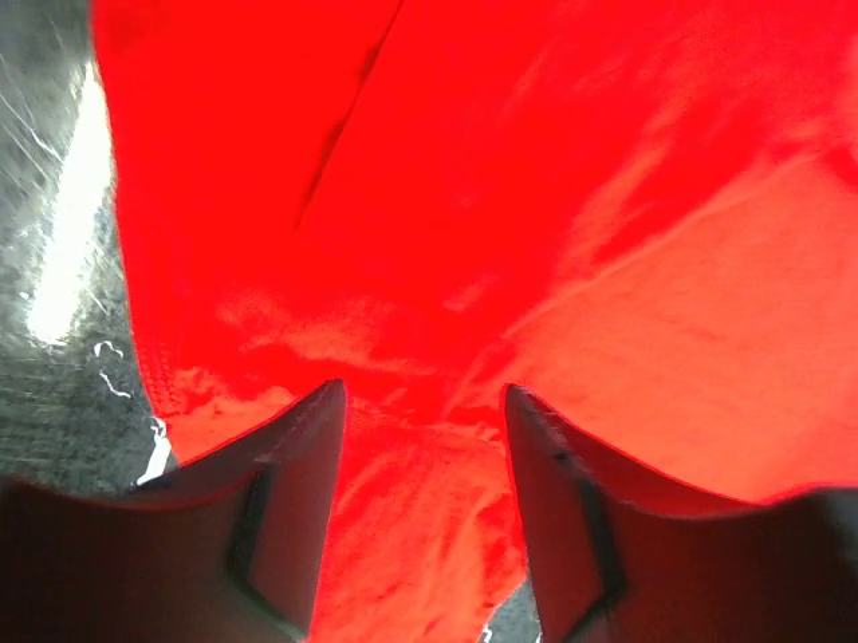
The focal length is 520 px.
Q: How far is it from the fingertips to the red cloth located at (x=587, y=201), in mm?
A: 106 mm.
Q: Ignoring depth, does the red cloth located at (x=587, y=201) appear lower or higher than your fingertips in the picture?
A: Higher.
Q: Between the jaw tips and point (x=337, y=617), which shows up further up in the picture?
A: The jaw tips.
